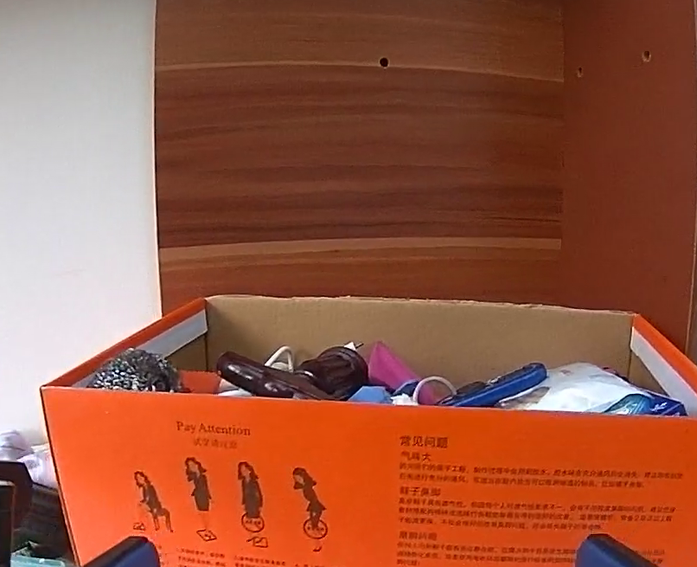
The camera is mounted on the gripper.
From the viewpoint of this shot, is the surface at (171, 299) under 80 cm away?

Yes

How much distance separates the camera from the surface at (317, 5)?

47.1 cm

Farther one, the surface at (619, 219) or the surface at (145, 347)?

The surface at (619, 219)

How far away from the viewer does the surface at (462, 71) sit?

50.6 cm

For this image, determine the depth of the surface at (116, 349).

31.8 cm

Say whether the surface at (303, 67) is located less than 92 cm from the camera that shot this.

Yes

